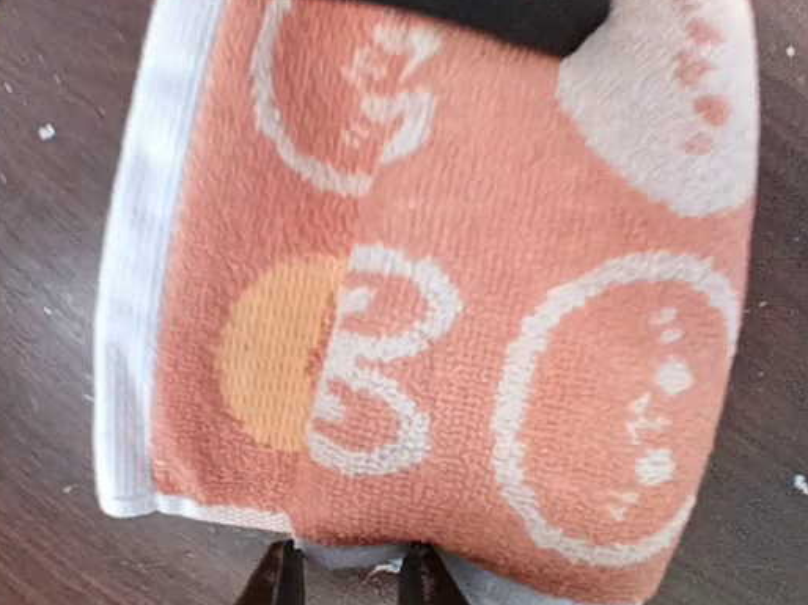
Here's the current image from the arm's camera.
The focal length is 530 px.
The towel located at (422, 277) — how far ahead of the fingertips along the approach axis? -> approx. 1.3 centimetres
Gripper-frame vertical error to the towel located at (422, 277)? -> 5.4 centimetres up
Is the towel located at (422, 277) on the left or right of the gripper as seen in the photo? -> right
